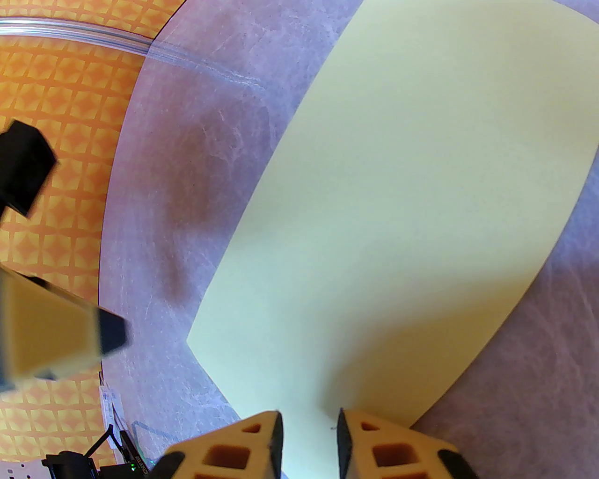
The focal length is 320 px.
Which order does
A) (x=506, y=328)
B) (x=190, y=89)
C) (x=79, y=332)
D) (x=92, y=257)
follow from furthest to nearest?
(x=92, y=257)
(x=190, y=89)
(x=79, y=332)
(x=506, y=328)

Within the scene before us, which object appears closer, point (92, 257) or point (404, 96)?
point (404, 96)

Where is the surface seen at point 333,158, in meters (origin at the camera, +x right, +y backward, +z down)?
(0.011, -0.110, -0.035)

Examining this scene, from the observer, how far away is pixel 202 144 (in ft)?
0.628

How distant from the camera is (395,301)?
3.50 inches

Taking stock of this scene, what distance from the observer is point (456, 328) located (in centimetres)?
7.4

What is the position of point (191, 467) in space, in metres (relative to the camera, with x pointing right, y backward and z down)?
(-0.025, -0.054, 0.047)

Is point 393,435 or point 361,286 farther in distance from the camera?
point 361,286

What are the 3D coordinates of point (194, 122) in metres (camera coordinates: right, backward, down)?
(-0.081, -0.207, -0.099)

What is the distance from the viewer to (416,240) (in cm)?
8.6

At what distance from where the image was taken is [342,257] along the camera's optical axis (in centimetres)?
10.4

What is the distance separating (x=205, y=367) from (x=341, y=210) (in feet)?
0.391

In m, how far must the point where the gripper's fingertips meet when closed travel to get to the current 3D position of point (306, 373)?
0.021

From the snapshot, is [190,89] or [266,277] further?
[190,89]

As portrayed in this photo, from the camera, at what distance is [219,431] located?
0.070m

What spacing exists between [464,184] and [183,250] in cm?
17.1

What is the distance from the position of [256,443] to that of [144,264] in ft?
0.765

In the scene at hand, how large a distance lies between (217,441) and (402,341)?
0.191 ft

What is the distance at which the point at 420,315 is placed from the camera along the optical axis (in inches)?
3.25

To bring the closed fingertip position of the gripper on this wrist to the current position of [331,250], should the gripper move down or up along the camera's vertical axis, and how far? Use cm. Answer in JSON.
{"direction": "up", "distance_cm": 5.1}

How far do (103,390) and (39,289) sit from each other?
47.2 cm

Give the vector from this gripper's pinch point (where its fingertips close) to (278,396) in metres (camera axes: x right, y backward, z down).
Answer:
(-0.012, -0.030, 0.009)

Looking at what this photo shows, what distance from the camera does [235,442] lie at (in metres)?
0.067

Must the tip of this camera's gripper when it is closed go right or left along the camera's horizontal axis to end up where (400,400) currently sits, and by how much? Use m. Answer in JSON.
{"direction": "right", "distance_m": 0.027}

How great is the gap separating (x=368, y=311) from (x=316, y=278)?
0.080ft

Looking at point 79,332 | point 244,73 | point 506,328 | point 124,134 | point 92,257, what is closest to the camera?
point 506,328

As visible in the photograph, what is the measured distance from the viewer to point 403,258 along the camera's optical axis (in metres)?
0.088
